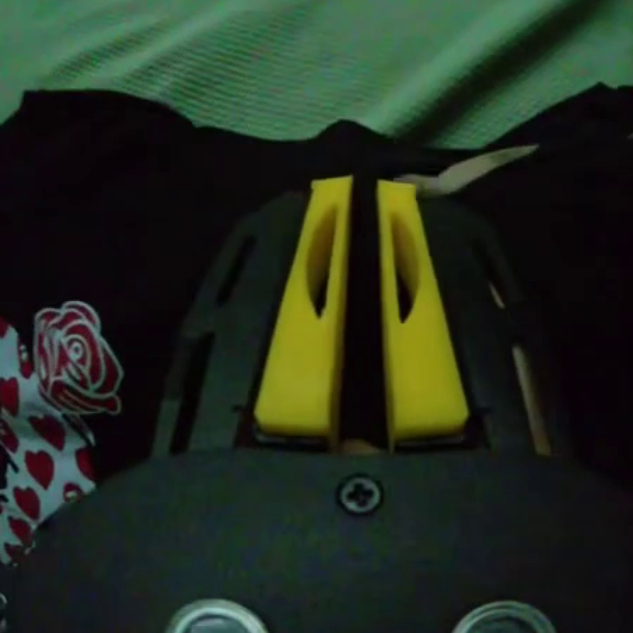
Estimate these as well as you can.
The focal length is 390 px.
<question>How far does the spot at (87, 65) lie from the point of view of this shot?
A. 0.326 m
B. 0.171 m
C. 1.176 m
D. 0.619 m</question>
<answer>A</answer>
<question>What distance is the spot at (108, 137) from the camera at?
A. 0.225 m
B. 0.448 m
C. 0.159 m
D. 0.317 m</question>
<answer>D</answer>
<question>What's the camera's distance to the spot at (69, 48)?
A. 0.330 m
B. 0.166 m
C. 1.303 m
D. 0.655 m</question>
<answer>A</answer>
